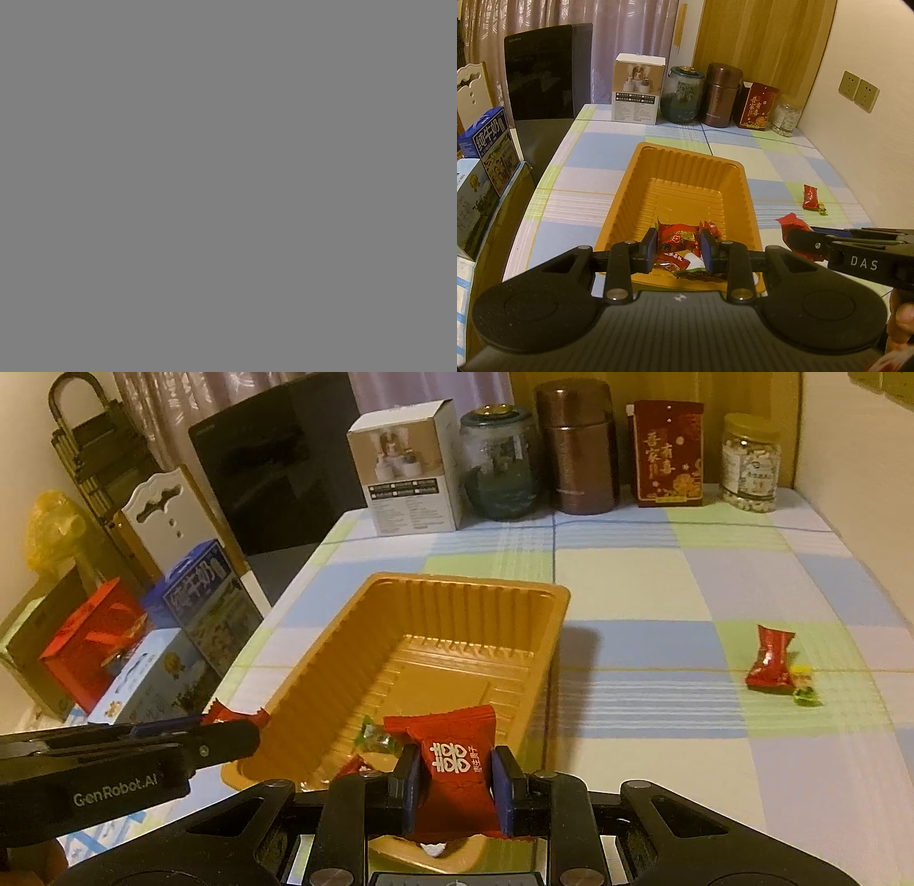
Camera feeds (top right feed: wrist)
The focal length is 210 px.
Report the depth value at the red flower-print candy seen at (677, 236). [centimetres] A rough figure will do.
15 cm
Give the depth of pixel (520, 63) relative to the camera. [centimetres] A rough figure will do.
54 cm
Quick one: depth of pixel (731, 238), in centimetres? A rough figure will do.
33 cm
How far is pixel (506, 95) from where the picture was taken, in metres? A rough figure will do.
1.23 m
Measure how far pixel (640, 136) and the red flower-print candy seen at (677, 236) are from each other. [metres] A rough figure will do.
0.43 m
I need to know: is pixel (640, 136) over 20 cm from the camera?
yep
